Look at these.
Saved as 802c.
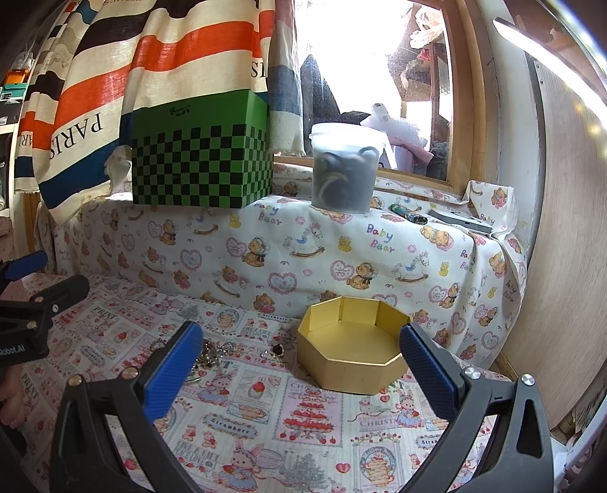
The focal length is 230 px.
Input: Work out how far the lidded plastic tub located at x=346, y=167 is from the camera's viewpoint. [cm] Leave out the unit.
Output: 24.7
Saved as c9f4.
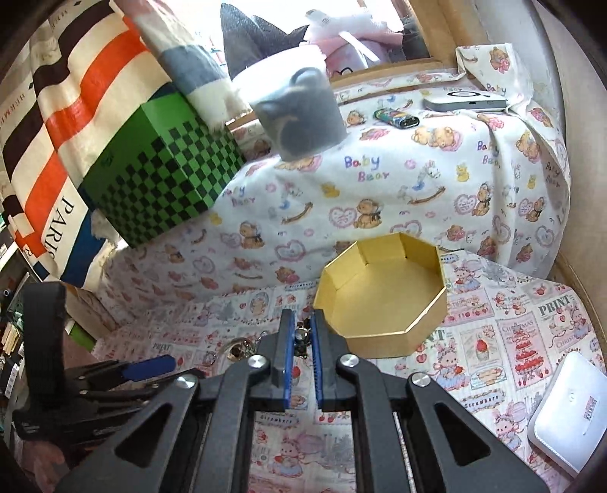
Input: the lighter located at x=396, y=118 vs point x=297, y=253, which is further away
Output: point x=297, y=253
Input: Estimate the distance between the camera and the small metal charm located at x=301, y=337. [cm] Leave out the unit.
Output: 10.9
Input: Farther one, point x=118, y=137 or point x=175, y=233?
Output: point x=175, y=233
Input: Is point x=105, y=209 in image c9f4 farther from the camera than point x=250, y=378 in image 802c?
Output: yes
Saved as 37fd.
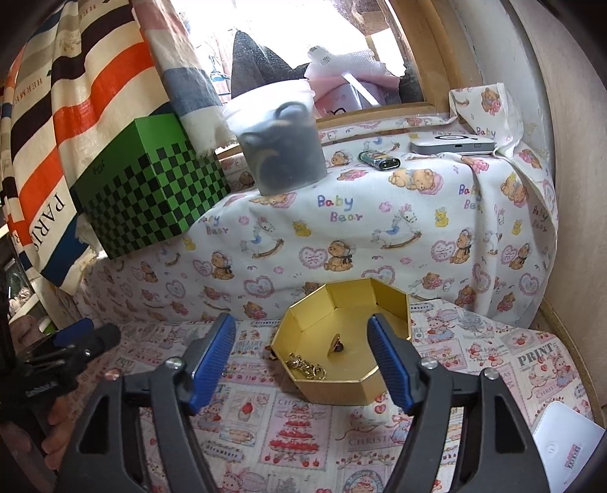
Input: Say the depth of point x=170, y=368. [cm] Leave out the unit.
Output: 6.6
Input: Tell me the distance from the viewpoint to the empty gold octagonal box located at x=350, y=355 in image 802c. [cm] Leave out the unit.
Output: 23.4
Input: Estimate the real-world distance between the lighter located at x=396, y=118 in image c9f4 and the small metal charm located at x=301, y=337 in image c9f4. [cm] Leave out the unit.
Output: 20.6
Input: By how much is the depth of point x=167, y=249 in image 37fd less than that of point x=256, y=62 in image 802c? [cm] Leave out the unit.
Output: 4.0
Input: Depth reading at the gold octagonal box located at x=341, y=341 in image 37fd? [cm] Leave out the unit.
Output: 21.7
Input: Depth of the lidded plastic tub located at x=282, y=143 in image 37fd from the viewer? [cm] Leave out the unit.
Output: 19.4
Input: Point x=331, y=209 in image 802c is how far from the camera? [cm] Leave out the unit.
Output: 27.0
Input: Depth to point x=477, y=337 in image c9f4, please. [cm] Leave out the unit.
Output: 15.1
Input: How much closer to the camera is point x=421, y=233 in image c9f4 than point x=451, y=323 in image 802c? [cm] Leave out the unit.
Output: 4.7
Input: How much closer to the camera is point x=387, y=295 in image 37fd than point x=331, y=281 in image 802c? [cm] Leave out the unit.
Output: 6.7
